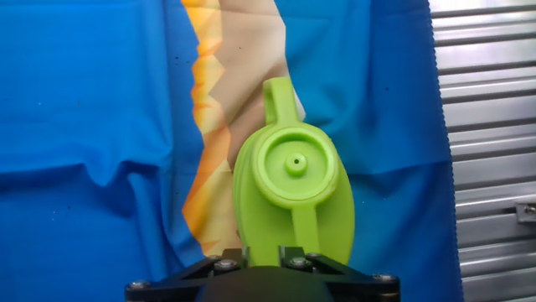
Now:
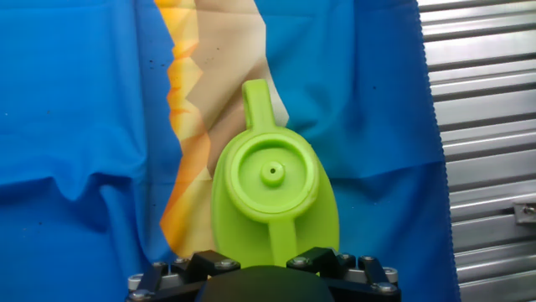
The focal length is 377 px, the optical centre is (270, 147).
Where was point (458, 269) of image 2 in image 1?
[461, 264]
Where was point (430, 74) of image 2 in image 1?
[439, 77]
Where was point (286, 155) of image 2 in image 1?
[308, 148]
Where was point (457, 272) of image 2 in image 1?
[460, 266]
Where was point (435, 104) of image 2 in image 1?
[443, 106]
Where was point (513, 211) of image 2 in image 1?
[515, 211]
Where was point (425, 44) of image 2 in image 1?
[436, 49]
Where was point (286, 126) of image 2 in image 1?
[305, 122]
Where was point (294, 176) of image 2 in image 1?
[315, 167]
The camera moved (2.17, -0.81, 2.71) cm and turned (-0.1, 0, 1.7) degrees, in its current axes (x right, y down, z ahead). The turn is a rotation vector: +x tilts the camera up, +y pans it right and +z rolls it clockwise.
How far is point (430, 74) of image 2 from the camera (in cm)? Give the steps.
Same point in image 1: (439, 77)
Lens distortion: small
Without the rotation = (439, 77) rotated by (0.1, 0, -1.7) degrees = (437, 71)
Parallax in x = 437 − 430 = 7 px, too small to triangulate
Depth by eye ≈ 49.4 cm
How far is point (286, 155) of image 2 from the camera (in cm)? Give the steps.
Same point in image 1: (308, 148)
Lens distortion: small
Without the rotation = (308, 148) rotated by (0.1, 0, -1.7) degrees = (308, 146)
Parallax in x = 308 − 286 = 22 px
Pixels from centre = 308 − 270 = 38 px
Depth = (focal length × move right − pixels from centre × move ahead) / parallax = (377 × 2.17 − 38 × 2.71) / 22 = (818.09 − 102.98) / 22 = 715.11 / 22 = 32.5 cm
